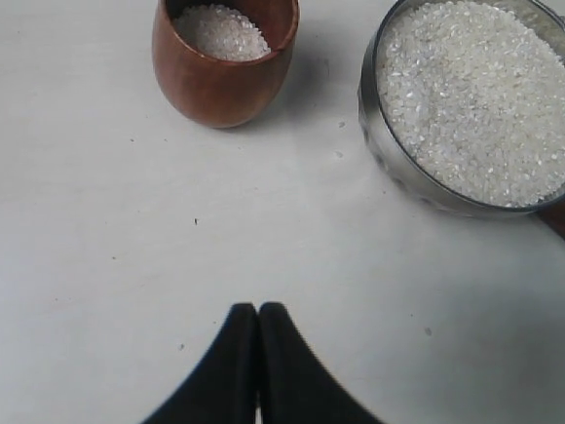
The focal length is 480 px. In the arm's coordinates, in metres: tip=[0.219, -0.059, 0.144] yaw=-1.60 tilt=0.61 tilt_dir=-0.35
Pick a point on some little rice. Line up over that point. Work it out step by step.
Little rice: pixel (225, 29)
Where the gripper would land: (193, 327)
Error right in the image ≈ 0.009 m
Error up in the image ≈ 0.167 m
Image right, in the arm's axes = (cos(yaw), sin(yaw)) = (cos(-1.60), sin(-1.60)) = (-0.029, -1.000)
Image up, in the arm's axes = (-sin(yaw), cos(yaw)) = (1.000, -0.029)
Move = error right × image right + error up × image up = 0.009 × (-0.029, -1.000) + 0.167 × (1.000, -0.029) = (0.167, -0.014) m
Target = tip + move = (0.219, -0.059) + (0.167, -0.014) = (0.386, -0.073) m
Length of the move = √(0.167² + (-0.014)²) = 0.168 m
Already lined up (within 0.02 m)? 0.168 ≥ 0.02, so no
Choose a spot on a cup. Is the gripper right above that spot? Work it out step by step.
Cup: pixel (219, 82)
Where the gripper would land: (193, 327)
Error right in the image ≈ 0.002 m
Error up in the image ≈ 0.117 m
Image right, in the arm's axes = (cos(yaw), sin(yaw)) = (cos(-1.60), sin(-1.60)) = (-0.029, -1.000)
Image up, in the arm's axes = (-sin(yaw), cos(yaw)) = (1.000, -0.029)
Move = error right × image right + error up × image up = 0.002 × (-0.029, -1.000) + 0.117 × (1.000, -0.029) = (0.117, -0.005) m
Target = tip + move = (0.219, -0.059) + (0.117, -0.005) = (0.336, -0.064) m
Length of the move = √(0.117² + (-0.005)²) = 0.117 m
Lined up (within 0.02 m)? 0.117 ≥ 0.02, so no
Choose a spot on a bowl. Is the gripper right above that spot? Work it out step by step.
Bowl: pixel (382, 141)
Where the gripper would land: (193, 327)
Error right in the image ≈ 0.090 m
Error up in the image ≈ 0.097 m
Image right, in the arm's axes = (cos(yaw), sin(yaw)) = (cos(-1.60), sin(-1.60)) = (-0.029, -1.000)
Image up, in the arm's axes = (-sin(yaw), cos(yaw)) = (1.000, -0.029)
Move = error right × image right + error up × image up = 0.090 × (-0.029, -1.000) + 0.097 × (1.000, -0.029) = (0.094, -0.093) m
Target = tip + move = (0.219, -0.059) + (0.094, -0.093) = (0.313, -0.152) m
Length of the move = √(0.094² + (-0.093)²) = 0.132 m
Lined up (within 0.02 m)? 0.132 ≥ 0.02, so no
